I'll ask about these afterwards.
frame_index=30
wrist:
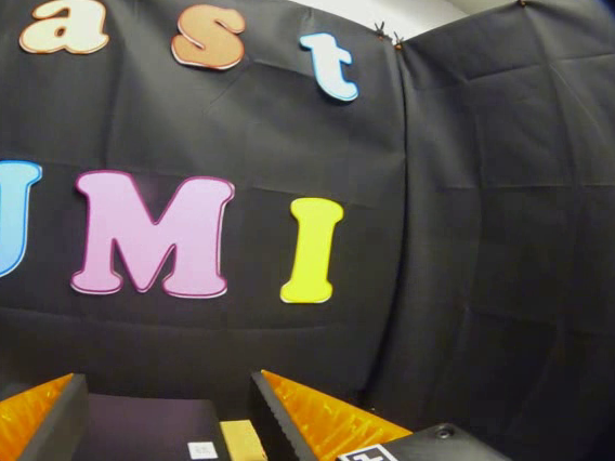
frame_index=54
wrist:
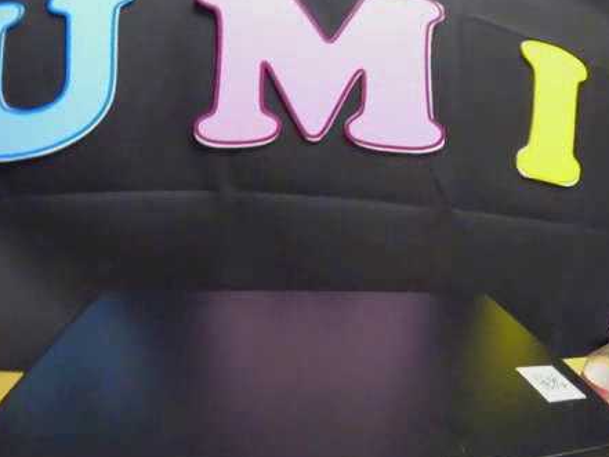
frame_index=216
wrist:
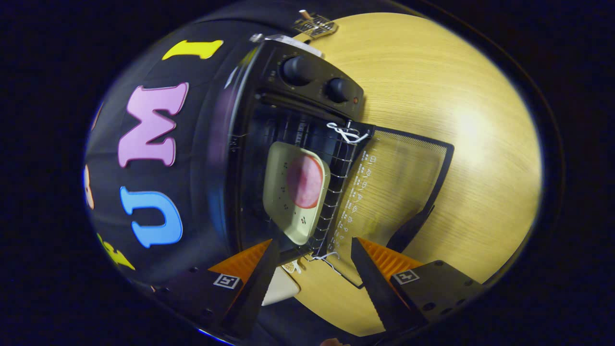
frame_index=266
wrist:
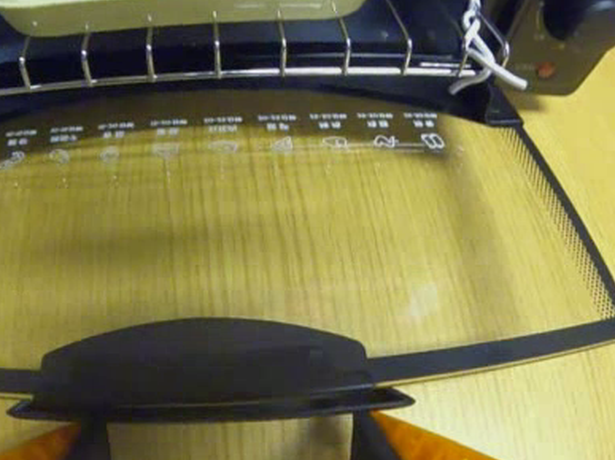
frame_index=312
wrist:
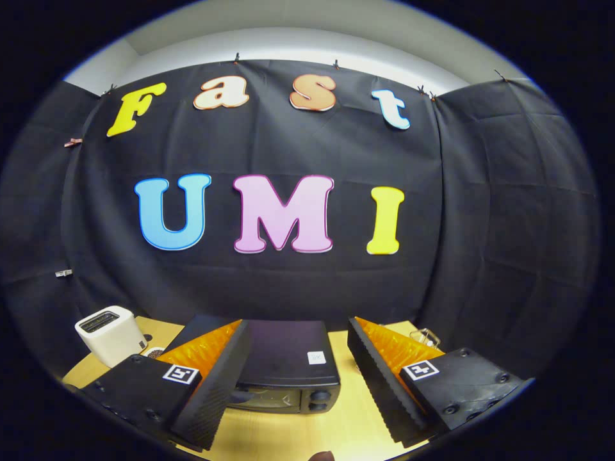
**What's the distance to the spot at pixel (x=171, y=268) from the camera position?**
697 mm

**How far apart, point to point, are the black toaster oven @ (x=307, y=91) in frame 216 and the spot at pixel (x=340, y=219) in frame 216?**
237 mm

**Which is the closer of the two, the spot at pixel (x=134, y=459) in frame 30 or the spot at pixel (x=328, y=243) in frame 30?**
The spot at pixel (x=134, y=459) in frame 30

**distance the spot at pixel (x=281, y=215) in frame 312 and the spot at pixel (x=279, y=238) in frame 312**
98 mm

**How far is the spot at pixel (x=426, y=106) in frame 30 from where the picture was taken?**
1098 mm

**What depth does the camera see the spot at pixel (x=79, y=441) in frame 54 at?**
149 mm

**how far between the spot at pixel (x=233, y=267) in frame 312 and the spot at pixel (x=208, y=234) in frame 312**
171 mm

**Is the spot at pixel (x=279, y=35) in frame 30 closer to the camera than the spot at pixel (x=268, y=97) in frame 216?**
No

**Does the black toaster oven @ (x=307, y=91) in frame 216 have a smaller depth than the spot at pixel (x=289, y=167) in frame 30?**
Yes

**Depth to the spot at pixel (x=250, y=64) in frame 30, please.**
854 mm

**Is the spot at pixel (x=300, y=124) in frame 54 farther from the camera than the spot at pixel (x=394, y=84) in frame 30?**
No

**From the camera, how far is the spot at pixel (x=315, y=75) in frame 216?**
116 mm

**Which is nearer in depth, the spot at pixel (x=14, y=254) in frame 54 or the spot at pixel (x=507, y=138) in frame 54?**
The spot at pixel (x=14, y=254) in frame 54

